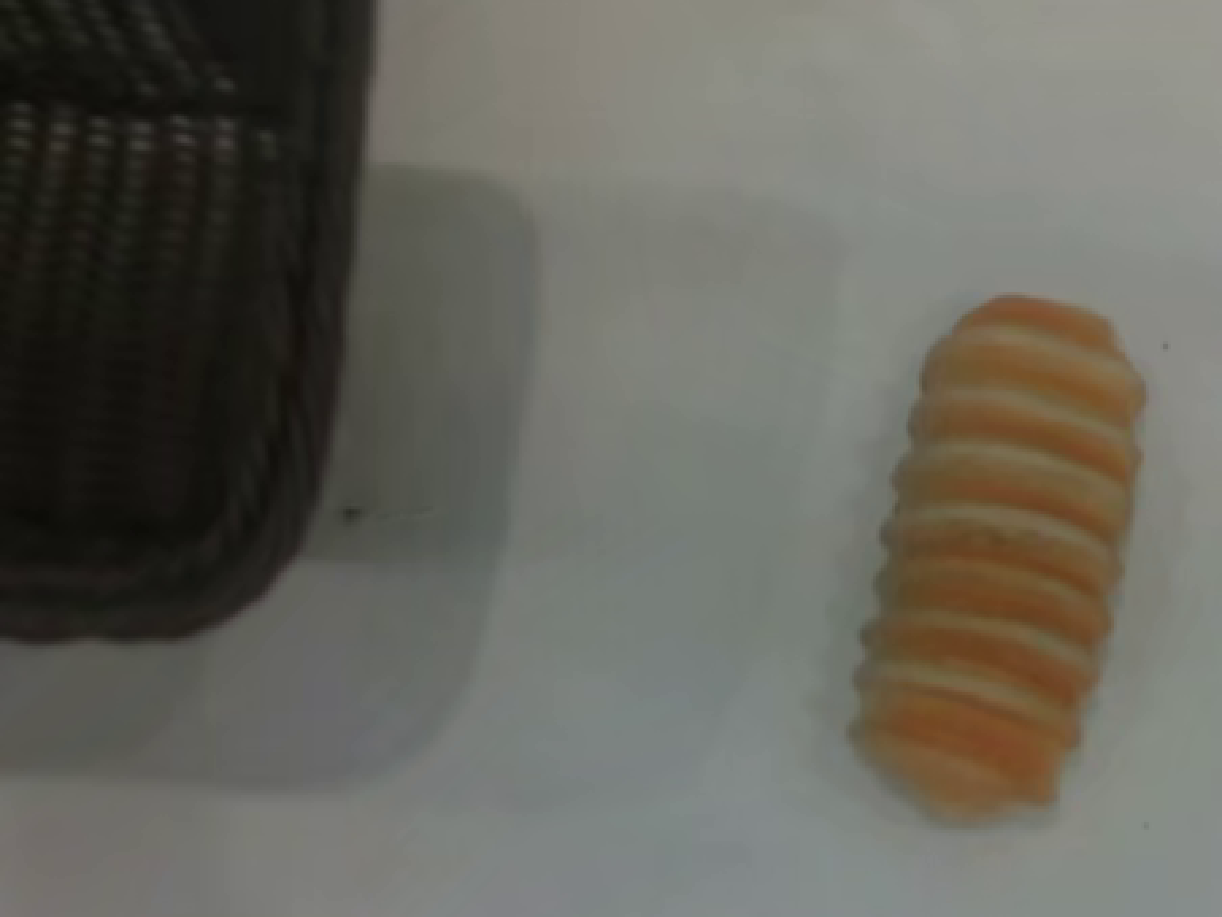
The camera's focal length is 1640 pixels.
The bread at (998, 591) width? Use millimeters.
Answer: 63 millimeters
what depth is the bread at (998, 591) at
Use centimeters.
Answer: 41.2 centimeters
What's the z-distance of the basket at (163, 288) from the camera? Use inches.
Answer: 19.1 inches
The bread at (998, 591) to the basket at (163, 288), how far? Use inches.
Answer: 10.4 inches
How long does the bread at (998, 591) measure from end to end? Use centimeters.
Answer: 14.5 centimeters
